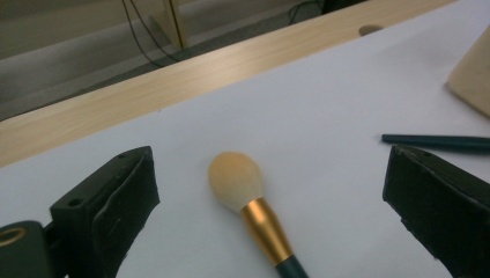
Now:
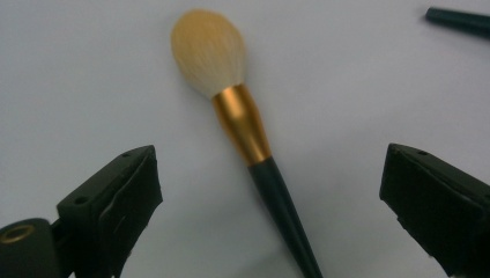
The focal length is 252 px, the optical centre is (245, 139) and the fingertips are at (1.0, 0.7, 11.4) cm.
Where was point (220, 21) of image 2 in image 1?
[243, 157]
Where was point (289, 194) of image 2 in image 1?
out of view
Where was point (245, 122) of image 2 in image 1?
[268, 225]
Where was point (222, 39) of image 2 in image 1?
[245, 168]
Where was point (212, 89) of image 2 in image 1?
[240, 203]
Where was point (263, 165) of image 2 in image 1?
[287, 262]
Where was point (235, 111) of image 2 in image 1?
[259, 218]
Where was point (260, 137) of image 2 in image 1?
[282, 237]
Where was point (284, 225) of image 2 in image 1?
out of view
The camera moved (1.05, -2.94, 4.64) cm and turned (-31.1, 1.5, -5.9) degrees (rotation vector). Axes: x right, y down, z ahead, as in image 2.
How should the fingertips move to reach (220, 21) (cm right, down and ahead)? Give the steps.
Match in image 1: (243, 157)
Lens distortion: small
With the camera's turn undone = (243, 157) rotated by (31.1, -1.5, 5.9) degrees = (241, 10)
Parallax in x = 241 - 220 = 21 px
Pixels from centre = 241 - 245 = -4 px
Depth = (focal length * move right - pixels from centre * move ahead) / parallax = (252 * 1.05 - (-4) * 4.64) / 21 = (264.6 - (-18.56)) / 21 = 283.16 / 21 = 13.5 cm
Right of the camera = (x - centre x) * depth / focal length = (220 - 245) * 13.5 / 252 = -1.3 cm
Down from the camera = (y - centre y) * depth / focal length = (21 - 139) * 13.5 / 252 = -6.3 cm
Offset = (right, down, depth) - fingertips = (-1.3, -6.3, 13.5) - (1.0, 0.7, 11.4) = (-2.3, -7.0, 2.1) cm
Would closing now pinch that exact spot? no
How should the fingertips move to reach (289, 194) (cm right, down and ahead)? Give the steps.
Match in image 1: out of view, so can't triangulate
Depth ≈ 15.2 cm
Right of the camera = (x - centre x) * depth / focal length = (289 - 245) * 15.2 / 252 = 2.7 cm
Down from the camera = (y - centre y) * depth / focal length = (194 - 139) * 15.2 / 252 = 3.3 cm
Offset = (right, down, depth) - fingertips = (2.7, 3.3, 15.2) - (1.0, 0.7, 11.4) = (1.7, 2.6, 3.8) cm
Would closing now pinch that exact spot? no
